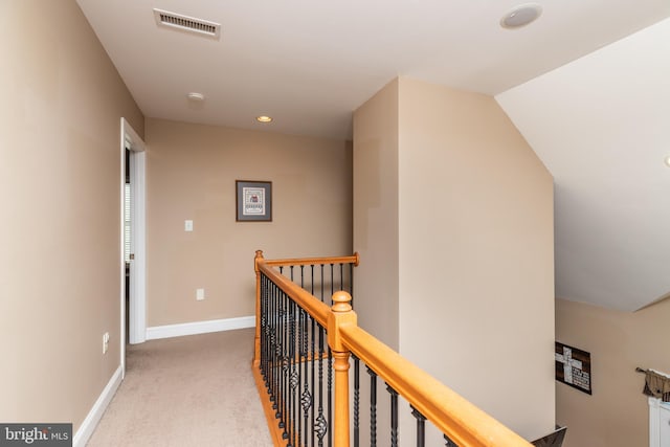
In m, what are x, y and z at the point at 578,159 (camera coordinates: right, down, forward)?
(2.08, -0.55, 2.94)

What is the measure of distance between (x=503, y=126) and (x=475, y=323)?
175cm

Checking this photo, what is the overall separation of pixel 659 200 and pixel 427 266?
190 cm

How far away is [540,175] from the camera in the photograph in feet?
10.5

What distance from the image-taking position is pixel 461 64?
245 centimetres

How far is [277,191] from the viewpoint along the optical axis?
416 cm

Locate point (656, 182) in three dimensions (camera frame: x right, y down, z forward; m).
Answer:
(2.46, -0.31, 2.62)

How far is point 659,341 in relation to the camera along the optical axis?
12.8ft

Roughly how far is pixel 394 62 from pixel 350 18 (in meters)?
0.61

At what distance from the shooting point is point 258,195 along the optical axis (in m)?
4.05

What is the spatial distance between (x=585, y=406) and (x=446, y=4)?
539 centimetres

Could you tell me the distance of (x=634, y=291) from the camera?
148 inches

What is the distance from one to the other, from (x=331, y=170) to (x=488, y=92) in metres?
2.10

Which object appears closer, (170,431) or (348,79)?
(170,431)

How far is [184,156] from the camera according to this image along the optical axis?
12.3 ft

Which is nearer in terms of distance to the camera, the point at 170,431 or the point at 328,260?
the point at 170,431

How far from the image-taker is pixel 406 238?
105 inches

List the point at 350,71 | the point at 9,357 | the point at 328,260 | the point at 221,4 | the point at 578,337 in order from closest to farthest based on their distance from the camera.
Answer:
the point at 9,357, the point at 221,4, the point at 350,71, the point at 328,260, the point at 578,337

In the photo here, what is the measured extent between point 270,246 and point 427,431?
2474 millimetres

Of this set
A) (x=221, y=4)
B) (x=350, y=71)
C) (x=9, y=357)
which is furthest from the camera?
(x=350, y=71)

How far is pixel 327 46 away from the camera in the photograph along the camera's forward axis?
220 cm

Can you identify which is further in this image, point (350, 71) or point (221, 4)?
point (350, 71)

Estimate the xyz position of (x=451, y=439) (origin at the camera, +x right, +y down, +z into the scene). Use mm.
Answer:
(220, 406, 646)
